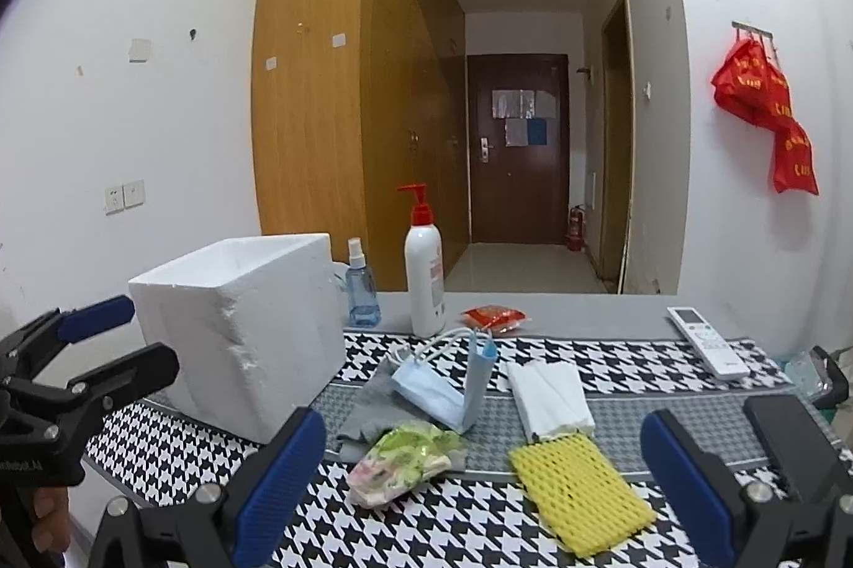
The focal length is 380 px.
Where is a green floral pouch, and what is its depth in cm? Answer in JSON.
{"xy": [408, 460], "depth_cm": 25.8}
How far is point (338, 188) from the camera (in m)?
1.49
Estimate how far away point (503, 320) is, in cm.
50.3
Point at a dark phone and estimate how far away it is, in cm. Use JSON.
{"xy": [793, 438], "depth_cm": 25.3}
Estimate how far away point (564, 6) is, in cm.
290.2
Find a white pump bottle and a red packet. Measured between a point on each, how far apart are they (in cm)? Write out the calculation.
White pump bottle: at (424, 277), depth ≈ 47.7 cm
Red packet: at (495, 317), depth ≈ 50.5 cm
Gap in the image plane ≈ 10.3 cm
Depth gap = 50.5 - 47.7 = 2.8 cm
Distance = √(gap in the image plane² + depth gap²) = √(10.3² + 2.8²) = 10.7 cm
